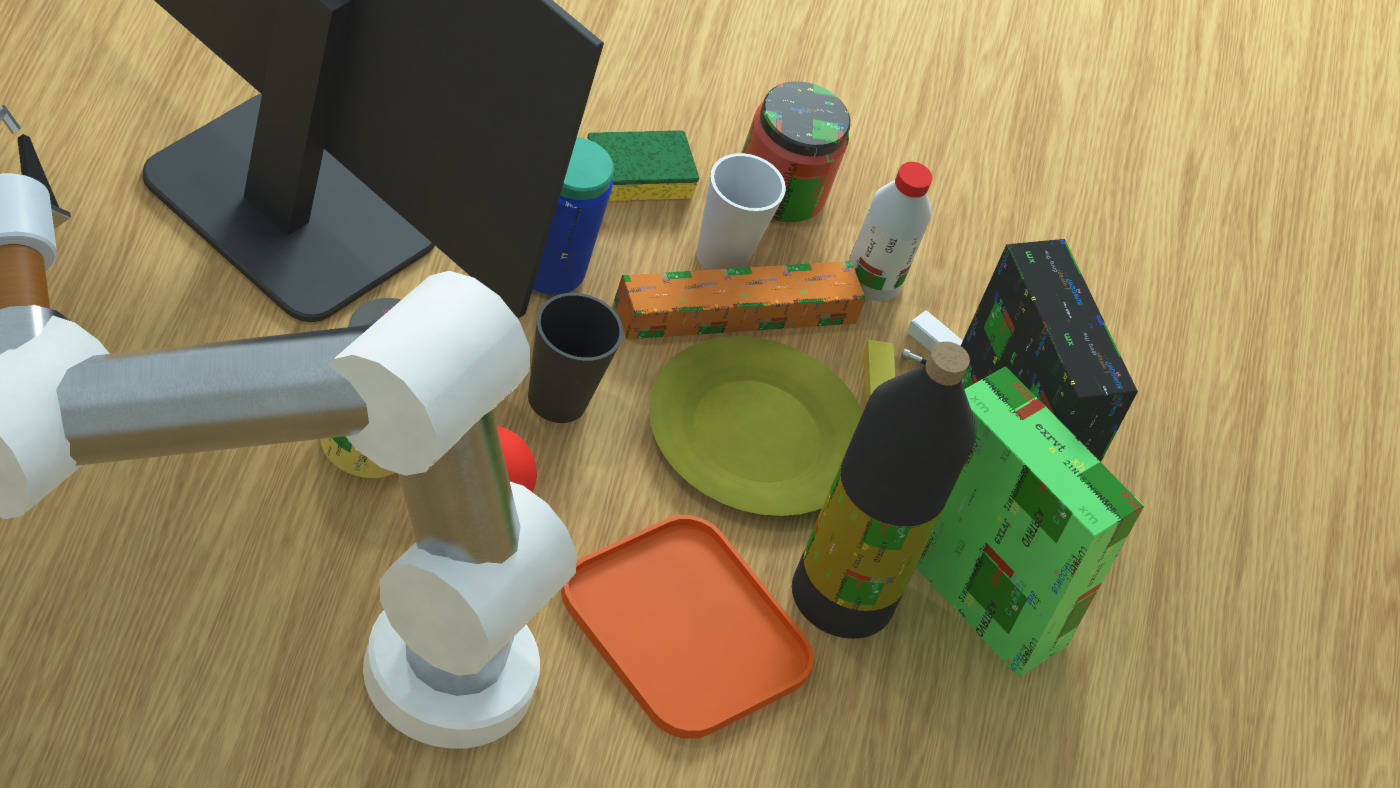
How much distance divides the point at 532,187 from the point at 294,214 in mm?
294

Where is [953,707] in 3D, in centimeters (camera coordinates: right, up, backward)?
(20.5, -25.3, -263.7)

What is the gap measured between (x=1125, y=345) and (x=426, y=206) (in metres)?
0.67

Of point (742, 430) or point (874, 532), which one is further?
point (742, 430)

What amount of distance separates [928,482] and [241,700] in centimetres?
55.0

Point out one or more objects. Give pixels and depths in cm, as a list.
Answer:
- box [1026, 527]: 258.3 cm
- jar [801, 144]: 285.6 cm

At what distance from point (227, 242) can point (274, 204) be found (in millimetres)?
51

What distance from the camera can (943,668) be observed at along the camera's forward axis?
2.66m

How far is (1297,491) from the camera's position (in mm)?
2871

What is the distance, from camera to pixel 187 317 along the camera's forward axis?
2709 mm

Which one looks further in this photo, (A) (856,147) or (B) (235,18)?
(A) (856,147)

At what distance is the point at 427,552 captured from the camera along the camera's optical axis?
239.0 cm

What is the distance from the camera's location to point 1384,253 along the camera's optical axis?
3087 mm

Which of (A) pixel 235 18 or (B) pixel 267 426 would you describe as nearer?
(B) pixel 267 426

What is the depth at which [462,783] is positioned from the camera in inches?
97.89

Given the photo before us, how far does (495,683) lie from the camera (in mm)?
2508

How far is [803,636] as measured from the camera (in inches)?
103.66

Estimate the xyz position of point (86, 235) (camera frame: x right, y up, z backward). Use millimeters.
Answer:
(-515, 133, -2740)
